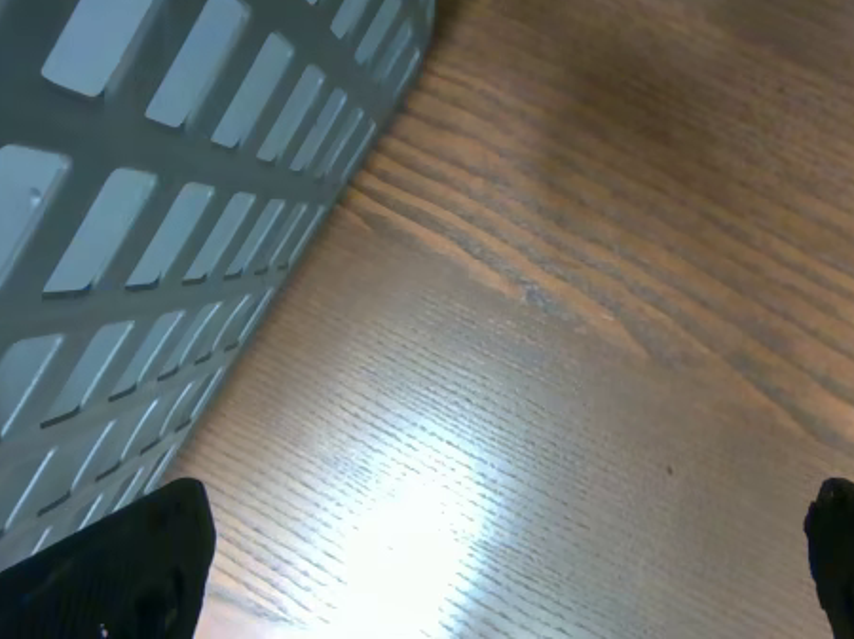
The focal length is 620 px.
To aim at the grey basket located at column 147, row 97, where should the TCP go, across and up or down? I need it in centimeters.

Approximately 6.6 centimetres to the left and 5.6 centimetres up.

I want to know how far the grey basket is from the camera. I need it in centimeters.

It's about 11.5 centimetres away.

